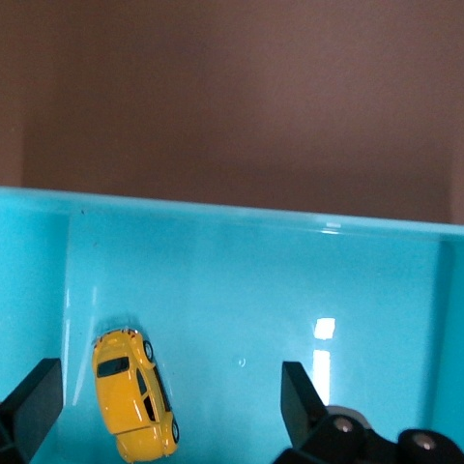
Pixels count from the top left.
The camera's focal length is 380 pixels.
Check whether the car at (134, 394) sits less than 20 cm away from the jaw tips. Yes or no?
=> Yes
